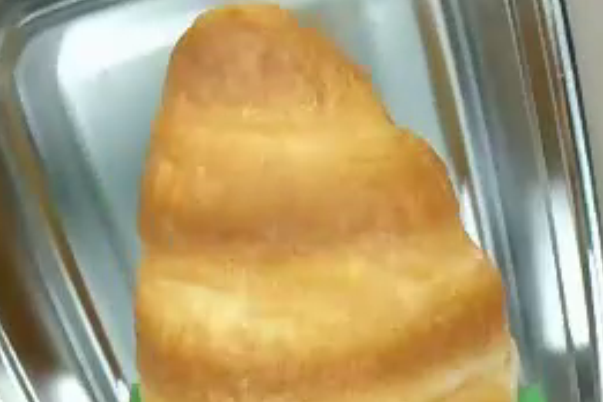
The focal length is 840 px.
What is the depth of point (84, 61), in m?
0.186
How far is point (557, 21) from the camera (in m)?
0.143
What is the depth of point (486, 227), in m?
0.208
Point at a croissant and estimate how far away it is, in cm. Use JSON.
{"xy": [315, 336], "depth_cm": 11.0}
